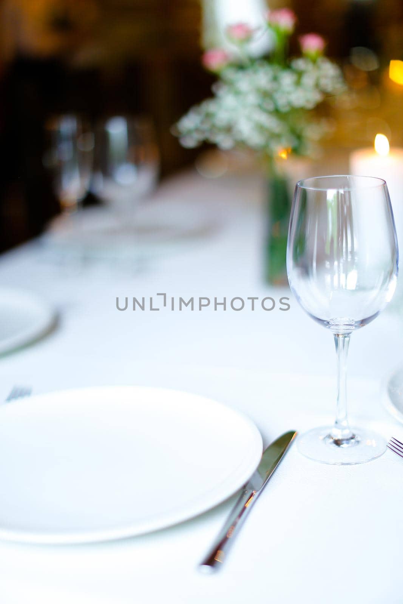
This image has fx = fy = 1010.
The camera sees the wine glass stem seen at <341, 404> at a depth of 86.6 centimetres.
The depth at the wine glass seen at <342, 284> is 84.7 centimetres.
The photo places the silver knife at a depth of 80.0 centimetres.
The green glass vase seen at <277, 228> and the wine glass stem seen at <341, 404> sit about 48.5 centimetres from each other.
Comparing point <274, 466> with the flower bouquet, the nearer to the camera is point <274, 466>.
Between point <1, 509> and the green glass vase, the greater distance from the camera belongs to the green glass vase.
